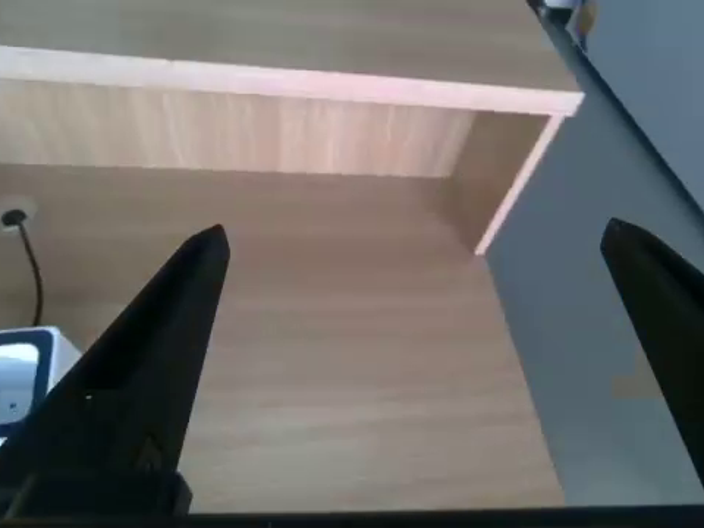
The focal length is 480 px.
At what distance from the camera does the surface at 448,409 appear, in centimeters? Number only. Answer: 53.0
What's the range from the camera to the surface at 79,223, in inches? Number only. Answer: 23.0
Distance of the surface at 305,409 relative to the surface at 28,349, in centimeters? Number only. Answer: 26.3
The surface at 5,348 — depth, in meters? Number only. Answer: 0.439
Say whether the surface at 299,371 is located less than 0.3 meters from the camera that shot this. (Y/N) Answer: N
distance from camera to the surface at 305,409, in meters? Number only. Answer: 0.502
